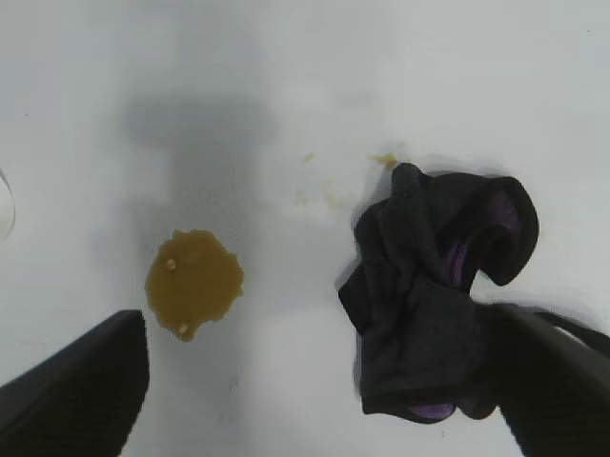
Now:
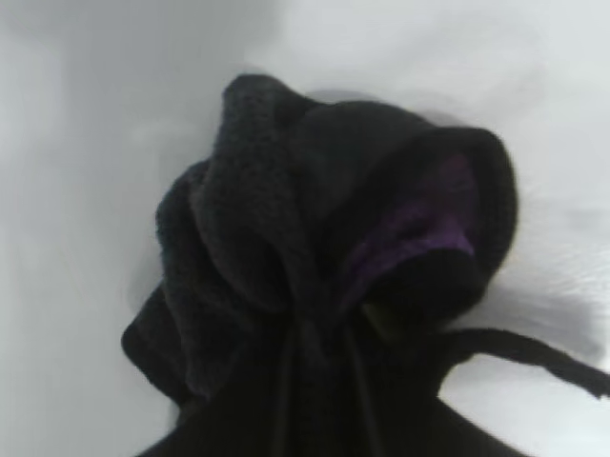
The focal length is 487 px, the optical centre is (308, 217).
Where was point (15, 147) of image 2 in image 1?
[75, 216]
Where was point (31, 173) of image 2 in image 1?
[82, 227]
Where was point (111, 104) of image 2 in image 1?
[112, 192]
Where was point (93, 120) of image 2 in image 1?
[105, 200]
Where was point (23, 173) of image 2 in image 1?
[78, 227]
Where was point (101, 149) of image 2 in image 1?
[109, 211]
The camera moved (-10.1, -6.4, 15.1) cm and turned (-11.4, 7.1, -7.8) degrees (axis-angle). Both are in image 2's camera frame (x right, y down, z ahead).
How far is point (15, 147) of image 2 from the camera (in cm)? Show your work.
In image 1: (75, 216)
Lens distortion: small
Without the rotation = (75, 216) rotated by (11.4, -7.1, 7.8) degrees = (-3, 75)
Disparity in y = 75 − 147 = -72 px
Pixels from centre = 75 − 217 = -142 px
Depth = (focal length × move down − pixels from centre × move ahead) / disparity = (487 × (-6.4) − (-142) × 15.1) / (-72) = (-3116.8 − (-2144.2)) / (-72) = -972.6 / (-72) = 13.5 cm
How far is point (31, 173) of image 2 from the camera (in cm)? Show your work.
In image 1: (82, 227)
Lens distortion: small
Without the rotation = (82, 227) rotated by (11.4, -7.1, 7.8) degrees = (5, 88)
Disparity in y = 88 − 173 = -85 px
Pixels from centre = 88 − 217 = -129 px
Depth = (focal length × move down − pixels from centre × move ahead) / disparity = (487 × (-6.4) − (-129) × 15.1) / (-85) = (-3116.8 − (-1947.9)) / (-85) = -1168.9 / (-85) = 13.8 cm
